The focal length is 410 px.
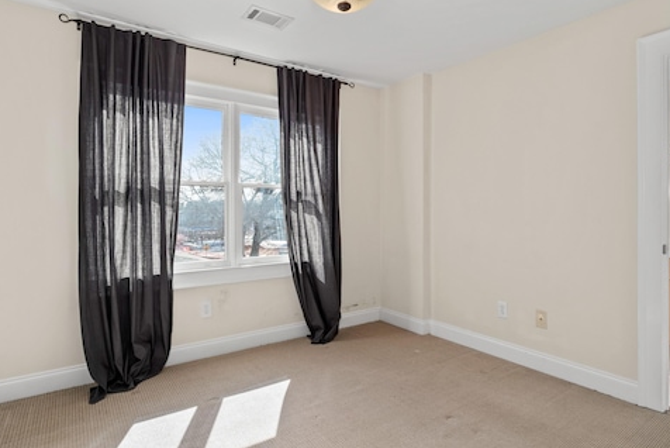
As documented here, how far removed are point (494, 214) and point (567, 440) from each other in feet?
5.61

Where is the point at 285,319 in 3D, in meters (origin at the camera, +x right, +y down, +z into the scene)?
(-0.45, 0.86, 3.79)

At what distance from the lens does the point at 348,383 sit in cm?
285

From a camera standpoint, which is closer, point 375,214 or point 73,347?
point 73,347

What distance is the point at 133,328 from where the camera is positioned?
285 centimetres

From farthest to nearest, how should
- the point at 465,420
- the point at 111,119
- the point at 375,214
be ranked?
the point at 375,214 → the point at 111,119 → the point at 465,420

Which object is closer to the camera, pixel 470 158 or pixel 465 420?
pixel 465 420

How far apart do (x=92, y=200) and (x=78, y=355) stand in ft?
3.45

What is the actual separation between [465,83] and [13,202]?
3.48m

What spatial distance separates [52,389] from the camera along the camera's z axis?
108 inches

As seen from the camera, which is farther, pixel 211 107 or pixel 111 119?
pixel 211 107

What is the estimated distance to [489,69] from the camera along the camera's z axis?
3336mm

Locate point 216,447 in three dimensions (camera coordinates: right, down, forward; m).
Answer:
(-0.60, 1.13, 2.13)

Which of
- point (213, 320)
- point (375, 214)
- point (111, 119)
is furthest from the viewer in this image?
point (375, 214)

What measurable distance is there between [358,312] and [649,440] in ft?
8.40

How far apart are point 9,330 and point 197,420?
1338mm

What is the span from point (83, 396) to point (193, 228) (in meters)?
1.33

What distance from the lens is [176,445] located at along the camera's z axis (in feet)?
7.01

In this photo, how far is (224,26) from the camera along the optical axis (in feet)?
9.35

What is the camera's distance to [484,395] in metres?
2.65

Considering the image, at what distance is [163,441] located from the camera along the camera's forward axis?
2.18 m

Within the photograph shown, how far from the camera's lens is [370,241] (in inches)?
170

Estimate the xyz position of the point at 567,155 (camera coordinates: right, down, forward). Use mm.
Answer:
(1654, -487, 2833)
